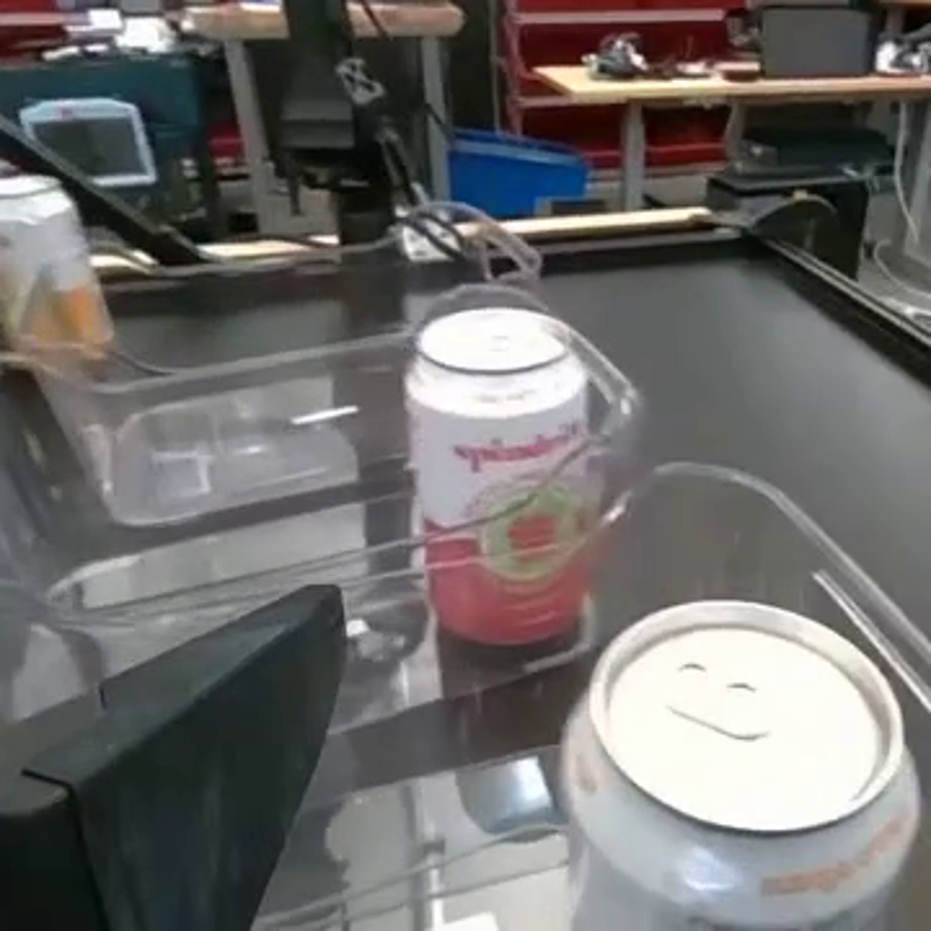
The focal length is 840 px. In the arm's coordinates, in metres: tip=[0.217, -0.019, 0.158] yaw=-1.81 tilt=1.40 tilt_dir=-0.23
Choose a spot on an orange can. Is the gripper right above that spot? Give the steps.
Orange can: pixel (738, 738)
Spot straight below the gripper: (655, 821)
Gap right in the image ≈ 0.016 m
Gap up in the image ≈ 0.015 m
Image right, in the arm's axes = (cos(yaw), sin(yaw)) = (cos(-1.81), sin(-1.81)) = (-0.237, -0.972)
Image up, in the arm's axes = (-sin(yaw), cos(yaw)) = (0.972, -0.237)
Move = gap right × image right + gap up × image up = 0.016 × (-0.237, -0.972) + 0.015 × (0.972, -0.237) = (0.011, -0.019) m
New position = tip + move = (0.217, -0.019) + (0.011, -0.019) = (0.228, -0.038) m
Length of the move = √(0.011² + (-0.019)²) = 0.022 m
Lined up (within 0.02 m)? 0.022 ≥ 0.02, so no
